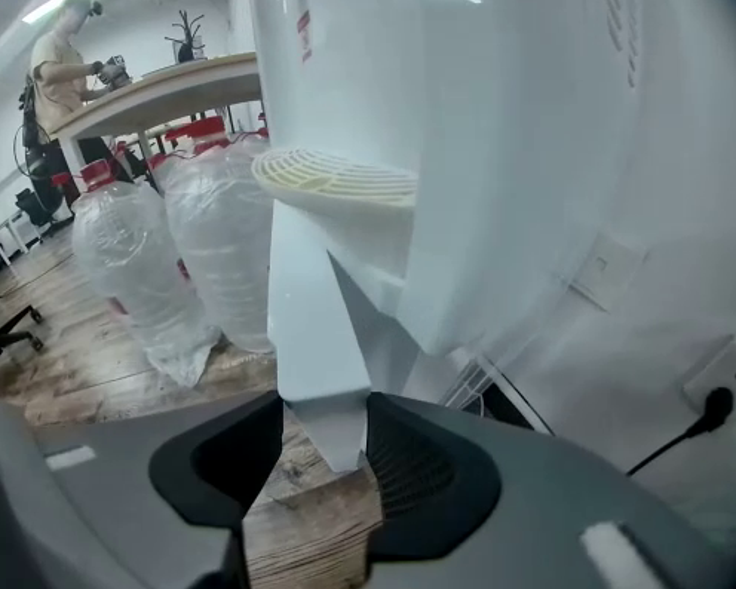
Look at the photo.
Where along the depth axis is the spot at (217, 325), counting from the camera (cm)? About 46.0 cm
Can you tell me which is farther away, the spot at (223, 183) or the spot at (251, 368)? The spot at (251, 368)
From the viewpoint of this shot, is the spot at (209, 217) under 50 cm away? Yes
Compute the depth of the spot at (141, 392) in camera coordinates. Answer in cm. About 36.9 cm
